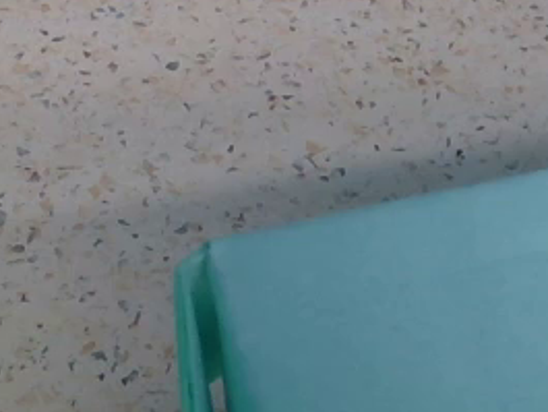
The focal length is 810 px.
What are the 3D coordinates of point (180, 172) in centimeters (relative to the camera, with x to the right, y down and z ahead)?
(-2.2, -0.8, 19.6)

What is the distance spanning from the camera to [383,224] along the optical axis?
0.221 feet

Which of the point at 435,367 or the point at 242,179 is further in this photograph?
the point at 242,179

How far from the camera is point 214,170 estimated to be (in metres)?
0.197

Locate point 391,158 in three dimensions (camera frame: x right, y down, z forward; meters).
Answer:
(0.029, -0.011, 0.203)

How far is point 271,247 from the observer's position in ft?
0.217

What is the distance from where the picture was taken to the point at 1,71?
21.2 cm

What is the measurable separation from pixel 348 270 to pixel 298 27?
0.566 ft

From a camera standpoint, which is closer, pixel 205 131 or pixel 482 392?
pixel 482 392

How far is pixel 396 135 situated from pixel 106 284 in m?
0.082

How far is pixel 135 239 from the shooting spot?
18.4 cm

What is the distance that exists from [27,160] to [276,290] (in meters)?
0.146

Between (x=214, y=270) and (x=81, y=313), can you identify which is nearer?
(x=214, y=270)

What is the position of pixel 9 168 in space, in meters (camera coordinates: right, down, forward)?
(-0.063, -0.009, 0.193)

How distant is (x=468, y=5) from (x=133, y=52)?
0.313 feet

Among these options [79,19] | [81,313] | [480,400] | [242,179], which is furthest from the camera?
[79,19]

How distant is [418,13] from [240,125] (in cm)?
6.5

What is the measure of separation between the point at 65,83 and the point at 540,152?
0.122 meters

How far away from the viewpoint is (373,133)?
0.207 meters

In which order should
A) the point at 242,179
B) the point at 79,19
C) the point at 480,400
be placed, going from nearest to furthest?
the point at 480,400, the point at 242,179, the point at 79,19

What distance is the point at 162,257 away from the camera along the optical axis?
0.181m

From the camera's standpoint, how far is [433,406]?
5.5 cm

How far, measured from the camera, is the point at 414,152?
204mm
